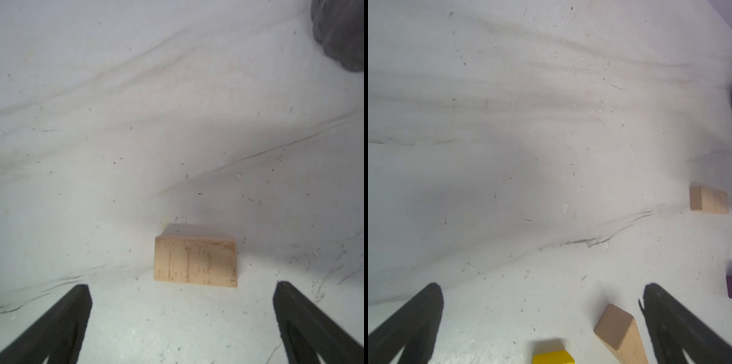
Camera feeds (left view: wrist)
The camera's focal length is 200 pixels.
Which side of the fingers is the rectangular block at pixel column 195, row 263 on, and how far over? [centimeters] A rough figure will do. Right 1 cm.
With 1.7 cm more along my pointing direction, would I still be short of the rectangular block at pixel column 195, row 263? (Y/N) Y.
